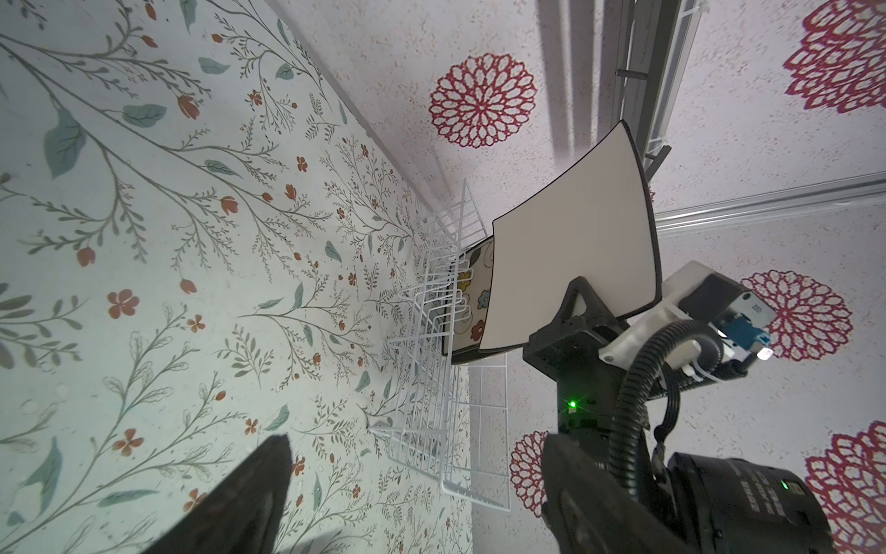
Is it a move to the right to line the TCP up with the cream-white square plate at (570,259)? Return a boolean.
True
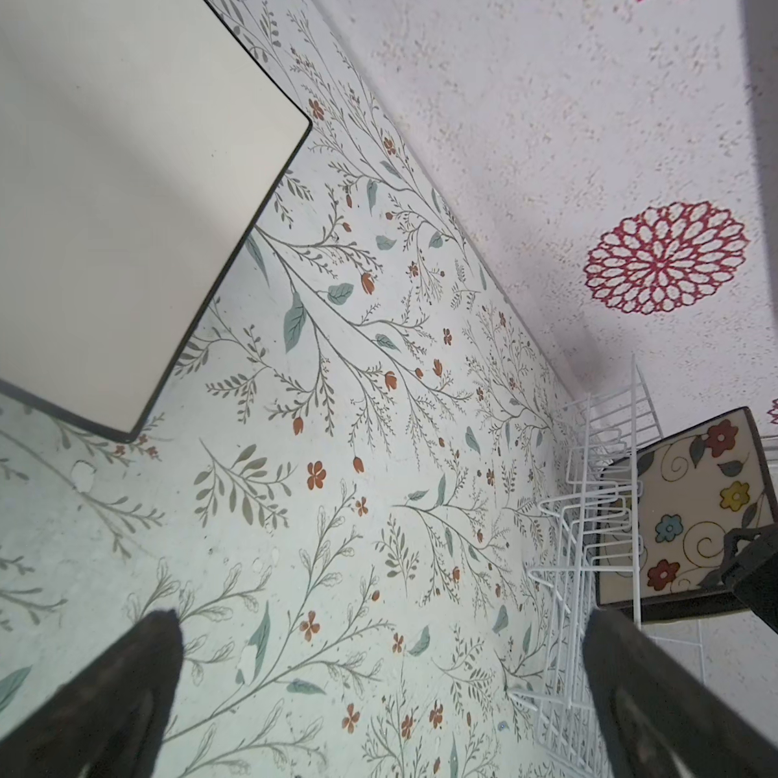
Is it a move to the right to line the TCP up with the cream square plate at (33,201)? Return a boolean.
False
